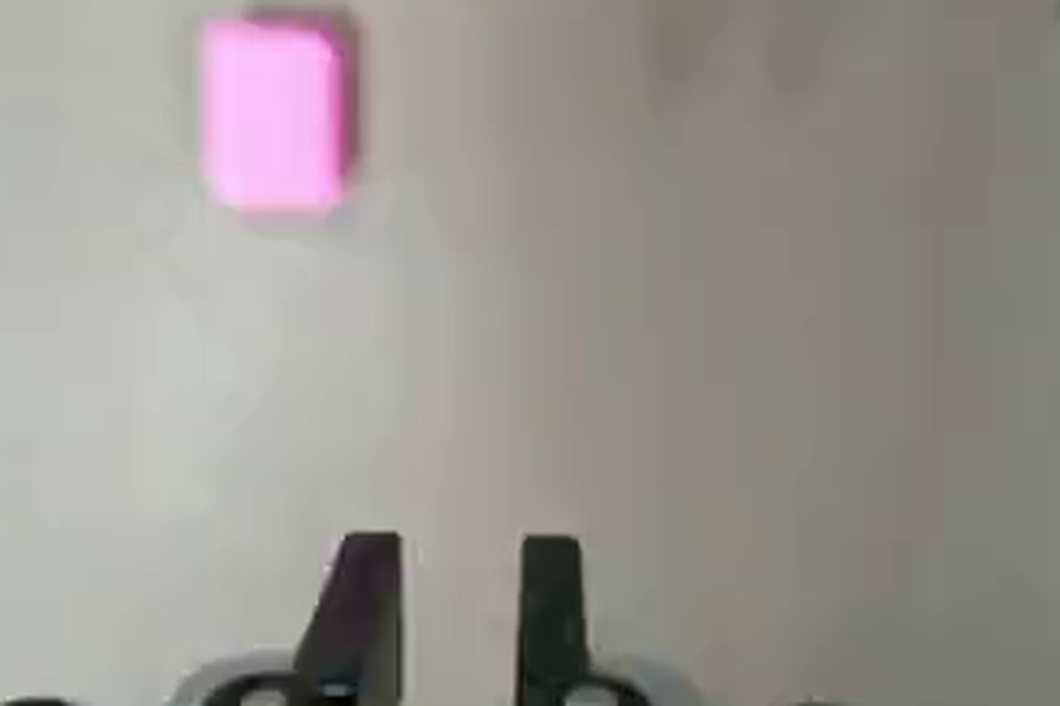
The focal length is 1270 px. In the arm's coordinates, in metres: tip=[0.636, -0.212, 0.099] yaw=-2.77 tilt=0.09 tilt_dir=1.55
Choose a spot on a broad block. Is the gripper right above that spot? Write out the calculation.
Broad block: pixel (274, 115)
Spot straight below the gripper: (517, 340)
Gap right in the image ≈ -0.044 m
Gap up in the image ≈ 0.047 m
Image right, in the arm's axes = (cos(yaw), sin(yaw)) = (cos(-2.77), sin(-2.77)) = (-0.932, -0.363)
Image up, in the arm's axes = (-sin(yaw), cos(yaw)) = (0.363, -0.932)
Move = gap right × image right + gap up × image up = -0.044 × (-0.932, -0.363) + 0.047 × (0.363, -0.932) = (0.058, -0.028) m
New position = tip + move = (0.636, -0.212) + (0.058, -0.028) = (0.694, -0.240) m
Distance to move = √(0.058² + (-0.028)²) = 0.064 m
Lined up (within 0.02 m)? 0.064 ≥ 0.02, so no
